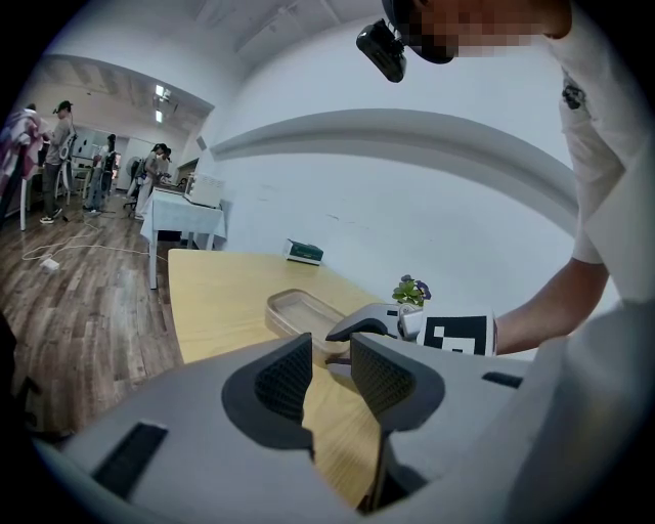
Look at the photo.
the tray seen at (296, 307) vs pixel (401, 259) farther ... pixel (401, 259)
pixel (259, 173) vs pixel (275, 286) farther ... pixel (259, 173)
pixel (301, 139) vs pixel (265, 181) farther ... pixel (265, 181)
pixel (389, 156) vs pixel (288, 234) farther ... pixel (288, 234)
d(pixel (275, 286), the tray seen at (296, 307)) (metres) ... 0.134
